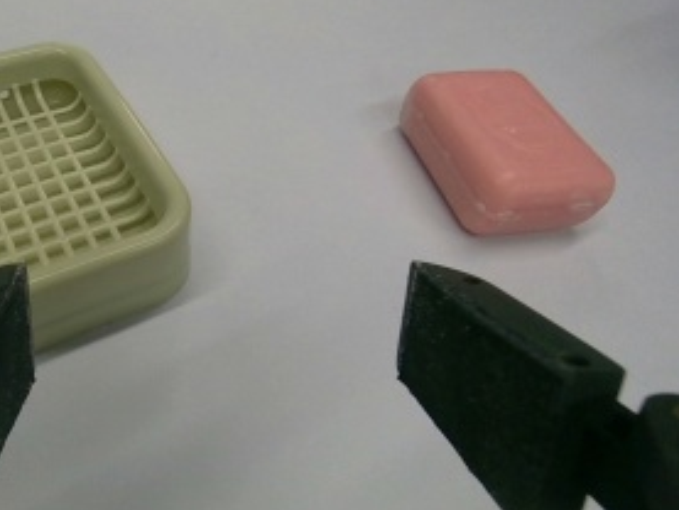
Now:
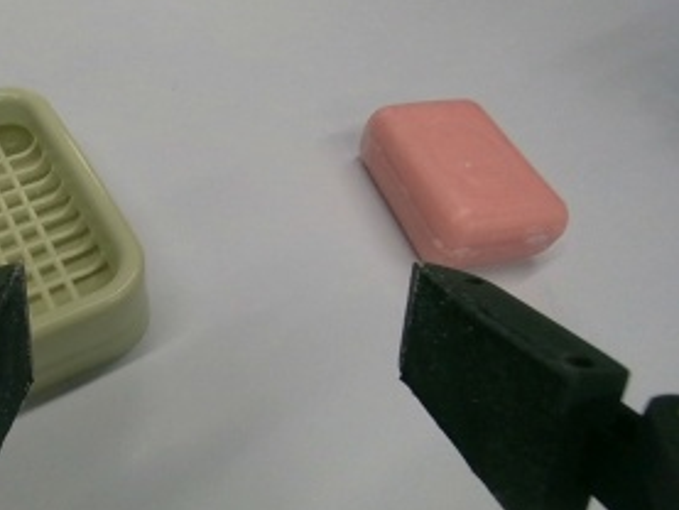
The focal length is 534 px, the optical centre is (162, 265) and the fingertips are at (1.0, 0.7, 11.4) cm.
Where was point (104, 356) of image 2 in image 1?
[146, 300]
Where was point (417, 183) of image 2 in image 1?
[459, 147]
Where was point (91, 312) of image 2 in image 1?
[132, 254]
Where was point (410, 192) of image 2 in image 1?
[452, 156]
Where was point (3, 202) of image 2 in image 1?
[48, 153]
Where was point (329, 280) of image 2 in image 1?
[367, 241]
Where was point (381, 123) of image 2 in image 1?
[423, 90]
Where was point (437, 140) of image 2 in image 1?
[481, 107]
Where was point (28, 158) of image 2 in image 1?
[72, 112]
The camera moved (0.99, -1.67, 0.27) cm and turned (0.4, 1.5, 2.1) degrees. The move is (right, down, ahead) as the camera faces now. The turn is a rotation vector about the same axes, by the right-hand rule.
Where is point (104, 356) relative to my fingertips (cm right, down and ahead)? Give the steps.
In image 1: (146, 300)
Lens distortion: small
Corrected for the turn = (146, 300) rotated by (-0.4, -1.5, -2.1) degrees = (133, 305)
Shift in y = 305 - 356 = -51 px
Pixels from centre = 305 - 265 = 40 px
Depth = (focal length · move down - pixels from centre · move ahead) / shift = (534 · (-1.67) - 40 · 0.27) / (-51) = (-891.78 - 10.8) / (-51) = -902.58 / (-51) = 17.7 cm
Right of the camera = (x - centre x) · depth / focal length = (104 - 162) · 17.7 / 534 = -1.9 cm
Down from the camera = (y - centre y) · depth / focal length = (356 - 265) · 17.7 / 534 = 3.0 cm
From the fingertips = (right, down, depth) - fingertips = (-1.9, 3.0, 17.7) - (1.0, 0.7, 11.4) = (-2.9, 2.3, 6.3) cm
Would the fingertips close on that exact spot? no
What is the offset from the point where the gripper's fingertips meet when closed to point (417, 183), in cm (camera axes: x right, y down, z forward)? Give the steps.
In image 1: (459, 147)
Lens distortion: small
Corrected for the turn = (459, 147) rotated by (-0.4, -1.5, -2.1) degrees = (436, 142)
Shift in y = 142 - 183 = -41 px
Pixels from centre = 142 - 265 = -123 px
Depth = (focal length · move down - pixels from centre · move ahead) / shift = (534 · (-1.67) - (-123) · 0.27) / (-41) = (-891.78 - (-33.21)) / (-41) = -858.57 / (-41) = 20.9 cm
Right of the camera = (x - centre x) · depth / focal length = (417 - 162) · 20.9 / 534 = 10.0 cm
Down from the camera = (y - centre y) · depth / focal length = (183 - 265) · 20.9 / 534 = -3.2 cm
From the fingertips = (right, down, depth) - fingertips = (10.0, -3.2, 20.9) - (1.0, 0.7, 11.4) = (9.0, -3.9, 9.5) cm
Would the fingertips close on that exact spot? no
